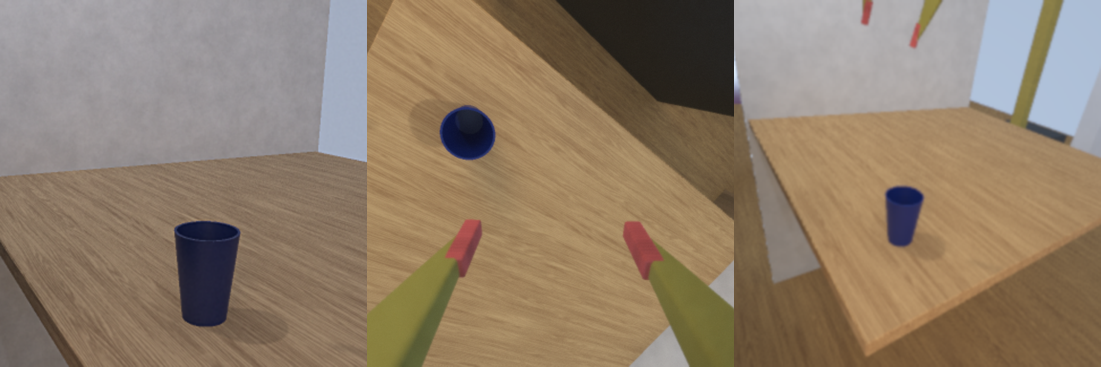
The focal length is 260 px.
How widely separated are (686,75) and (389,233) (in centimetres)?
109.4

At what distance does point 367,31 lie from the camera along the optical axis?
3.334ft

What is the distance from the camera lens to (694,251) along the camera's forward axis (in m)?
0.73

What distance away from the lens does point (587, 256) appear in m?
0.63

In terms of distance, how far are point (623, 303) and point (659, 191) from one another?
0.35m

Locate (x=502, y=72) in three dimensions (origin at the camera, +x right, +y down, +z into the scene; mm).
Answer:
(-78, -180, 419)

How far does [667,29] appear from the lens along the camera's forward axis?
817 mm

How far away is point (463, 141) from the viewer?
0.41 metres

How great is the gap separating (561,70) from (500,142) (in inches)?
37.46

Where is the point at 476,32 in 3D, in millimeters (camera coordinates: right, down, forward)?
(-111, -226, 388)

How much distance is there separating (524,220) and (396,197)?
24.0cm

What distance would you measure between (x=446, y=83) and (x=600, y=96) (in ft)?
3.63

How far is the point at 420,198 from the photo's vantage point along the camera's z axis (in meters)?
0.47

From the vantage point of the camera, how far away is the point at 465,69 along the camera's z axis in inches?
15.89

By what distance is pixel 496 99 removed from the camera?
433 mm

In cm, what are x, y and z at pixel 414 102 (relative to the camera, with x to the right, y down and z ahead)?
(-21.3, -12.8, 40.3)

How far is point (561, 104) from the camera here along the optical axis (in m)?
0.47
